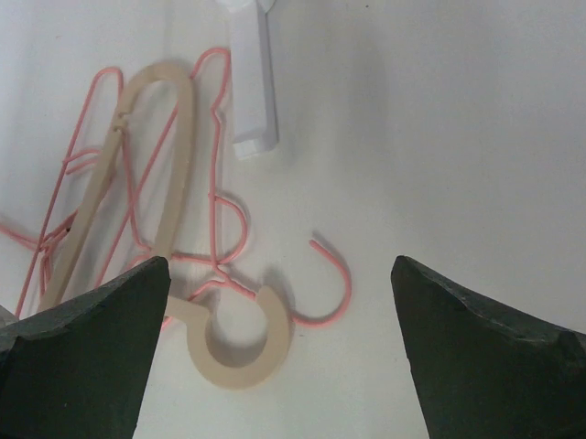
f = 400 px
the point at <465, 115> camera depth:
28 cm.
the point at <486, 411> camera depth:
8 cm.
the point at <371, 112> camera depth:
30 cm.
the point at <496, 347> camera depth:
8 cm.
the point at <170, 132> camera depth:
36 cm.
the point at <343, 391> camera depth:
25 cm.
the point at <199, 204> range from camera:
33 cm.
